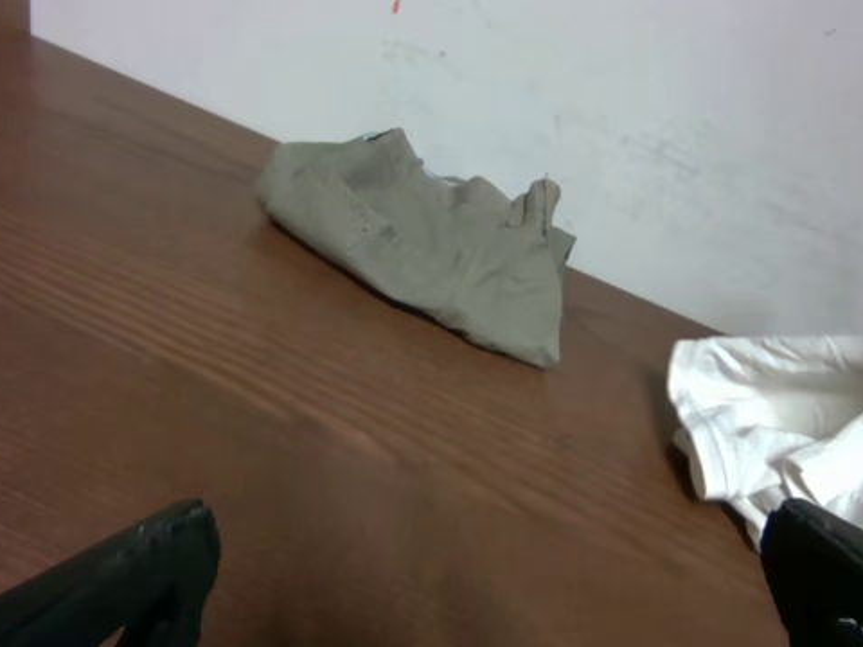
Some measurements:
**Question:** sideways offset the white cloth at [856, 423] vs gripper
1: left by 0.235 metres 2: right by 0.235 metres
**Answer:** 2: right by 0.235 metres

**Question:** Along the approach vector, what's the offset from the TCP to the white cloth?
1: 0.142 metres 2: 0.240 metres
**Answer:** 2: 0.240 metres

